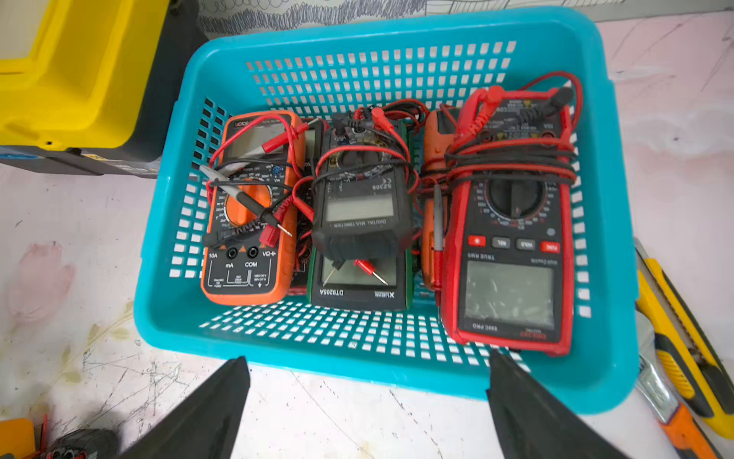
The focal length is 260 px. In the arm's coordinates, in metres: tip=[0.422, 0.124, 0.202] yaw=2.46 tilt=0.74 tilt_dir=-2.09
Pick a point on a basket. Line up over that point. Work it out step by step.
Basket: pixel (319, 72)
Going straight down, the gripper lands at: (386, 333)
Offset right in the picture ≈ -0.062 m
Offset up in the picture ≈ 0.228 m
Picture right, in the arm's axes = (cos(yaw), sin(yaw)) = (cos(2.46), sin(2.46)) = (-0.777, 0.630)
Picture up, in the arm's axes = (-sin(yaw), cos(yaw)) = (-0.630, -0.777)
Move = offset right × picture right + offset up × picture up = -0.062 × (-0.777, 0.630) + 0.228 × (-0.630, -0.777) = (-0.095, -0.216) m
New position = tip + move = (0.422, 0.124) + (-0.095, -0.216) = (0.327, -0.092) m
Distance to move = √((-0.095)² + (-0.216)²) = 0.236 m
Lined up already (within 0.02 m)? 0.236 ≥ 0.02, so no
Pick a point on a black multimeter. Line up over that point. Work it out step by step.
Black multimeter: pixel (363, 214)
Going straight down, the gripper lands at: (386, 333)
Offset right in the picture ≈ -0.010 m
Offset up in the picture ≈ 0.076 m
Picture right, in the arm's axes = (cos(yaw), sin(yaw)) = (cos(2.46), sin(2.46)) = (-0.777, 0.630)
Picture up, in the arm's axes = (-sin(yaw), cos(yaw)) = (-0.630, -0.777)
Move = offset right × picture right + offset up × picture up = -0.010 × (-0.777, 0.630) + 0.076 × (-0.630, -0.777) = (-0.040, -0.065) m
New position = tip + move = (0.422, 0.124) + (-0.040, -0.065) = (0.382, 0.059) m
Distance to move = √((-0.040)² + (-0.065)²) = 0.076 m
Lined up already (within 0.02 m)? 0.076 ≥ 0.02, so no
